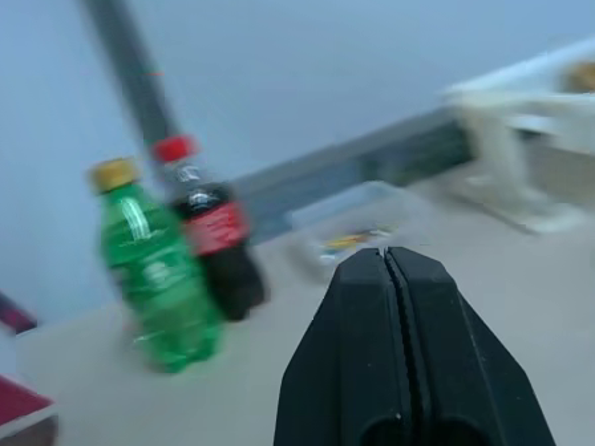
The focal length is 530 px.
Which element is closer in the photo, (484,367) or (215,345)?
(484,367)

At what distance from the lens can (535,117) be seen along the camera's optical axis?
1.339 feet

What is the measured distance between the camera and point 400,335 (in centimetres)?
6.9

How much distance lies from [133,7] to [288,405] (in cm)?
73.3

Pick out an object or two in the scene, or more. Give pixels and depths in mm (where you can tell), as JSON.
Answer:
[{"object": "pale wall", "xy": [349, 25]}, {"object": "dark post", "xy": [109, 25], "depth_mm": 696}]

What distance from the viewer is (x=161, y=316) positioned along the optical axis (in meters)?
0.365

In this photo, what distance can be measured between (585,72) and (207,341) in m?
0.476

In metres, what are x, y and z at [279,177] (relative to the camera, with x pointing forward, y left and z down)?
(0.772, 0.025, -0.066)

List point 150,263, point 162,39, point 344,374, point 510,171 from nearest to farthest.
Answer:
1. point 344,374
2. point 150,263
3. point 510,171
4. point 162,39

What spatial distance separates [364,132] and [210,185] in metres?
0.415

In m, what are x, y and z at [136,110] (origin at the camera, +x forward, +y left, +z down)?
(0.719, 0.214, -0.150)

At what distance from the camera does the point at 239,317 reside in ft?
1.405

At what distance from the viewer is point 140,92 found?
0.718 m

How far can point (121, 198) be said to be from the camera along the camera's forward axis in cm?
36.1

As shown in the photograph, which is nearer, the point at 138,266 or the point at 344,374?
the point at 344,374

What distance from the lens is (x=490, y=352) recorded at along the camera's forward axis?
67 mm

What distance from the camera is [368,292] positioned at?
0.247 feet

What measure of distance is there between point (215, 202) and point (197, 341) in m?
0.104
